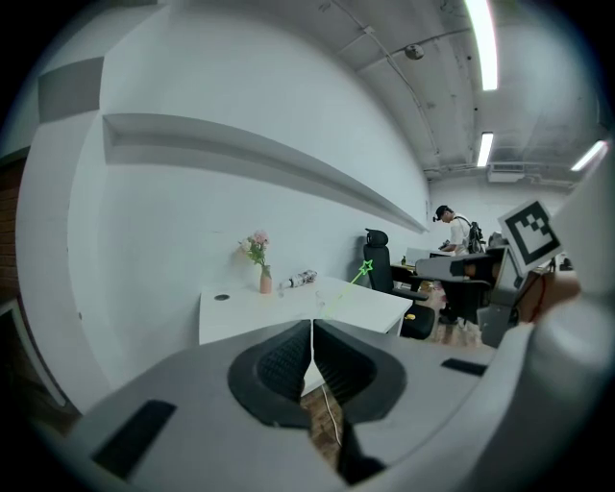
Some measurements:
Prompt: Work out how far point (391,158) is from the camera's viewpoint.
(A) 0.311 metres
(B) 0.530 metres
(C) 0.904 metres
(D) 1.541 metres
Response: D

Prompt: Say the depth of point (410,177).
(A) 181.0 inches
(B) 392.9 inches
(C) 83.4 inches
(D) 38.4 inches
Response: C

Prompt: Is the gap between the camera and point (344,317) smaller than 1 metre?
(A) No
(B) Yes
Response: B

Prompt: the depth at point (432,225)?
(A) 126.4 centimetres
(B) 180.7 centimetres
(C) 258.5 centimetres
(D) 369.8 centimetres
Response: D

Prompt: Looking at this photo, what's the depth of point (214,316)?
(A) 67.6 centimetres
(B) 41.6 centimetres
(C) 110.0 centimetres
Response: B

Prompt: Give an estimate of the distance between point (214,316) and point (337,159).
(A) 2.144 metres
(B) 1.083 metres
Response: B

